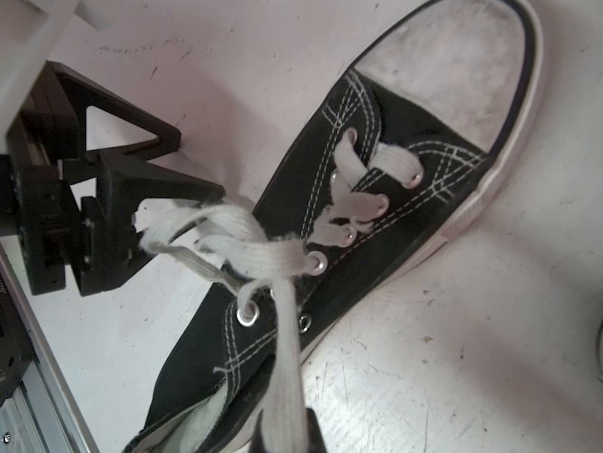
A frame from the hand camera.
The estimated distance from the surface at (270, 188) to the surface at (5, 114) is 11.7 cm.
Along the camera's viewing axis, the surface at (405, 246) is 12.9 cm out.
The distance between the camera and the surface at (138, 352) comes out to 23.6 cm.
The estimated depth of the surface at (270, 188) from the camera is 18.1 cm.
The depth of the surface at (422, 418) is 15.2 cm.
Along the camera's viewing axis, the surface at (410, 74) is 15.0 cm out.
